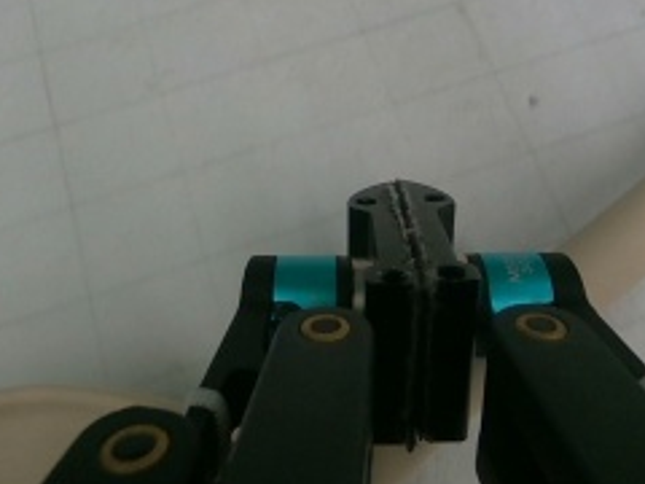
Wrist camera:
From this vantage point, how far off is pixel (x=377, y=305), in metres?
0.08 metres
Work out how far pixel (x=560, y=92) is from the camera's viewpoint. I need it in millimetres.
124 millimetres
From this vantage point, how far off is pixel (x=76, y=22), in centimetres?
13 centimetres
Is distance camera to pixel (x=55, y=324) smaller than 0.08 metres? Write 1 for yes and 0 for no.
0
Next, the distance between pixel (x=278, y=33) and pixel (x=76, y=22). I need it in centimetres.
5 centimetres
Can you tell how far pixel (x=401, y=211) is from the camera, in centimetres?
9 centimetres
